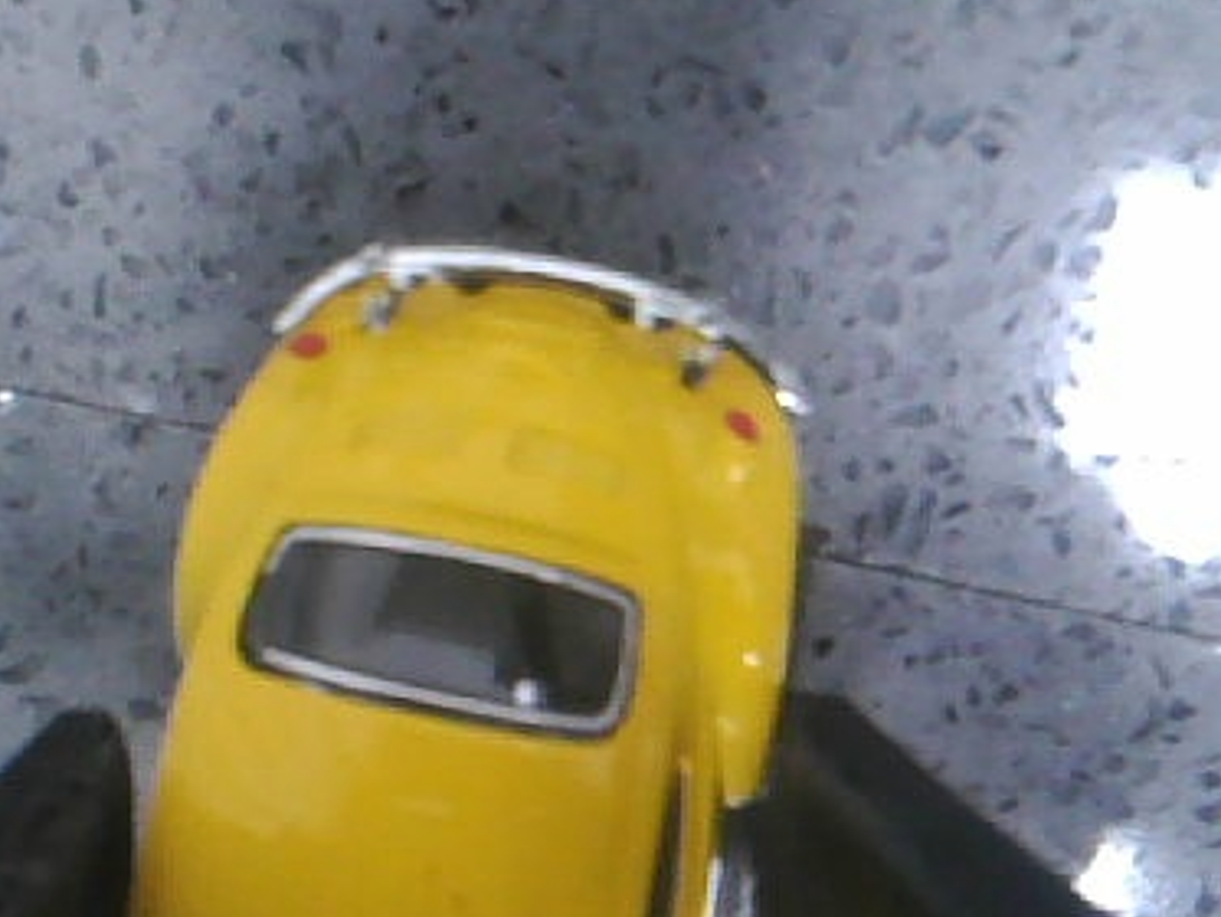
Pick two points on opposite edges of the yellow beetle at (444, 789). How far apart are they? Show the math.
Real size ≈ 3.4 cm
Edges: (165, 752), (717, 827)
Size in the image = √((717 - 165)² + (827 - 752)²) = 557 px
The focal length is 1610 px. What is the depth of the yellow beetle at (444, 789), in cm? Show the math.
Depth = focal length × real size / size in the image = 1610 × 3.4 / 557 = 9.8 cm
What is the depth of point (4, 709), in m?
0.144
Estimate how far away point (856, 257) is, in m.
0.122
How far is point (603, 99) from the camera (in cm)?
12.4
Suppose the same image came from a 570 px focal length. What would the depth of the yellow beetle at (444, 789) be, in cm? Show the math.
Depth = focal length × real size / size in the image = 570 × 3.4 / 557 = 3.5 cm
